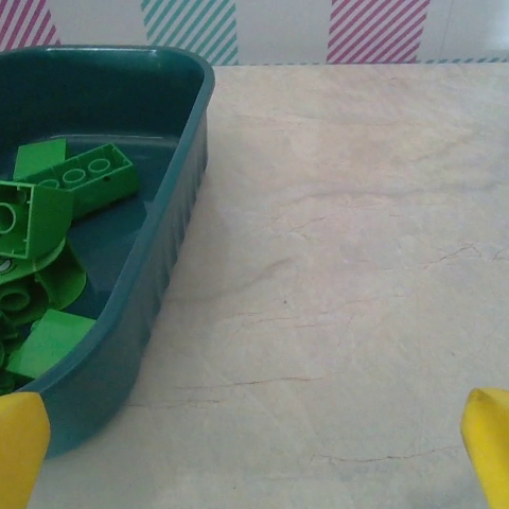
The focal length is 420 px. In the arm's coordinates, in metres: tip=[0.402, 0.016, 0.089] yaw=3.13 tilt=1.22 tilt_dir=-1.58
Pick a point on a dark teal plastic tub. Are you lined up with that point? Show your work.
Dark teal plastic tub: at (140, 100)
Where the gripper would land if lowered vertically: (258, 503)
Error right in the image: about -0.074 m
Error up in the image: about 0.227 m
Image right, in the arm's axes = (cos(yaw), sin(yaw)) = (cos(3.13), sin(3.13)) = (-1.000, 0.012)
Image up, in the arm's axes = (-sin(yaw), cos(yaw)) = (-0.012, -1.000)
Move = error right * image right + error up * image up = -0.074 * (-1.000, 0.012) + 0.227 * (-0.012, -1.000) = (0.071, -0.228) m
Target = tip + move = (0.402, 0.016) + (0.071, -0.228) = (0.473, -0.212) m
Distance to move = sqrt(0.071^2 + (-0.228)^2) = 0.239 m
Lined up (within 0.02 m)? 0.239 >= 0.02, so no
